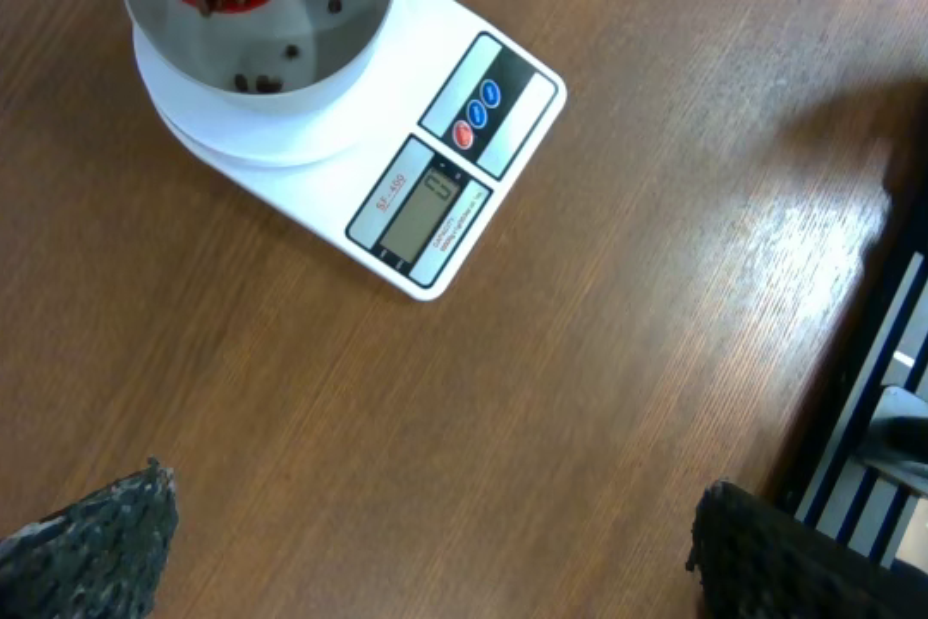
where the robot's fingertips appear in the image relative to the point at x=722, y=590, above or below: above
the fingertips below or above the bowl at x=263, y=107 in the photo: below
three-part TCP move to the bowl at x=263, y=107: left 3.2 in, then up 1.7 in, then forward 7.7 in
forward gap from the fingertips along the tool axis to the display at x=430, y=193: 9.2 in
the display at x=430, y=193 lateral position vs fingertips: left 0.3 in
